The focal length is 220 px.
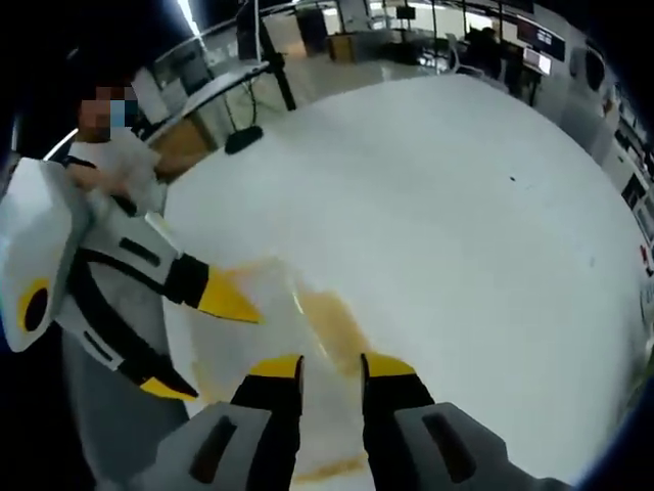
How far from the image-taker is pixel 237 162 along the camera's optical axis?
405 mm

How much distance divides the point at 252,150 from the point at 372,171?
10.83 inches

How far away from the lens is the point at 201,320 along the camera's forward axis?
241mm

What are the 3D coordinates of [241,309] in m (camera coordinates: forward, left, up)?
(0.126, 0.056, -0.036)

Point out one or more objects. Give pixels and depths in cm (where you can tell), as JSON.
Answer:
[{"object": "lid", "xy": [255, 307]}, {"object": "yellow latch", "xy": [333, 323], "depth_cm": 21.3}]

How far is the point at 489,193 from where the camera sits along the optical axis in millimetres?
252

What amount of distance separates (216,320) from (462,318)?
286 millimetres

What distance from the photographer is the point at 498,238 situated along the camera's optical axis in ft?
0.71

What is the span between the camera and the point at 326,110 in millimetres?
453

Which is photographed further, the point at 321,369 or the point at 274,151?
the point at 274,151

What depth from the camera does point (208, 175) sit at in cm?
40.9

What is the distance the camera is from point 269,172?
357 mm

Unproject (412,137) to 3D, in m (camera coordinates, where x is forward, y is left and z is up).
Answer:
(0.342, -0.152, 0.214)

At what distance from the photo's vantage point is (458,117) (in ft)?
1.21

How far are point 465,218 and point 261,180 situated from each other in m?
0.33

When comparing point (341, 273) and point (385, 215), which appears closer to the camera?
point (341, 273)

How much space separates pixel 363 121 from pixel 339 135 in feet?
0.25

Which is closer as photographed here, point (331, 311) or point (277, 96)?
point (331, 311)
